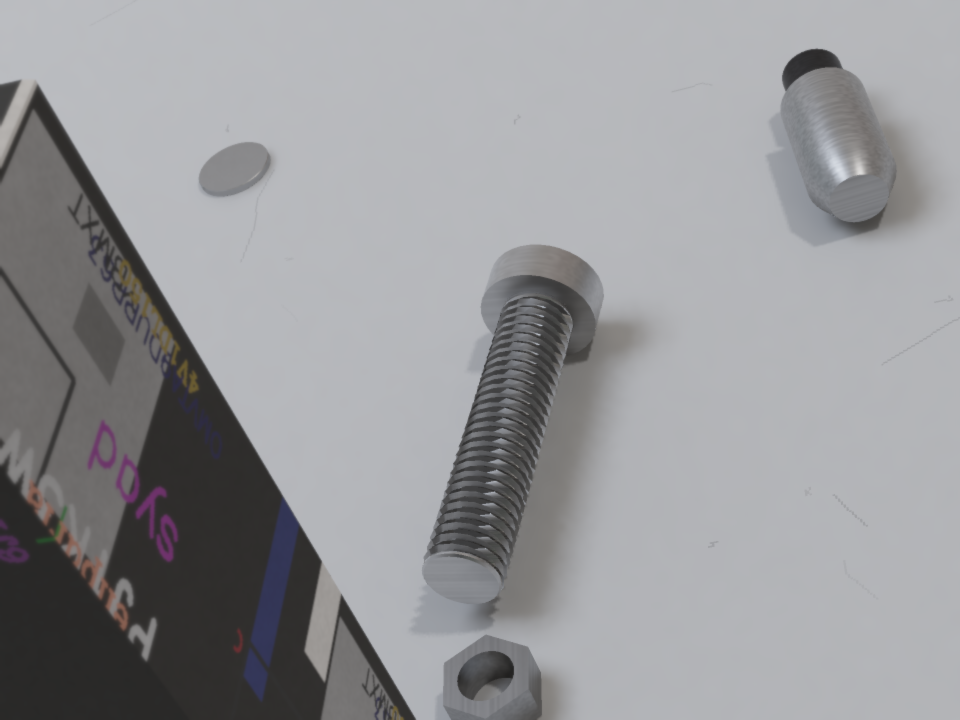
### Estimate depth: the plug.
15.2 inches

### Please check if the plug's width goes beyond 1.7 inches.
No

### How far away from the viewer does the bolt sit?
14.1 inches

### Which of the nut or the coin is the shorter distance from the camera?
The nut

